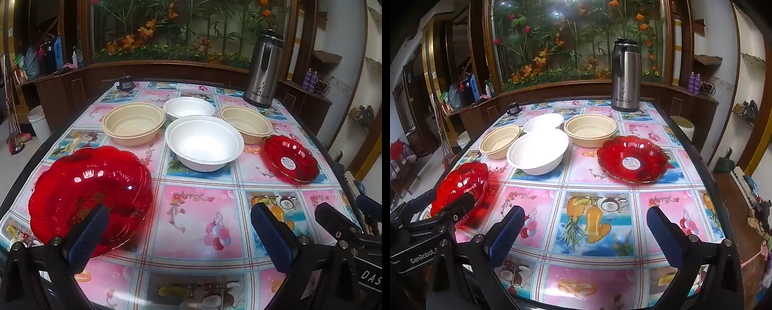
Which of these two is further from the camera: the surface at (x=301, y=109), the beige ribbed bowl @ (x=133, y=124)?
The surface at (x=301, y=109).

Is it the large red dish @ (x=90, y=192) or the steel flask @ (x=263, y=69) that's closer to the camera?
The large red dish.

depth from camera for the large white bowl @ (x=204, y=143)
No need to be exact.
0.36 m.

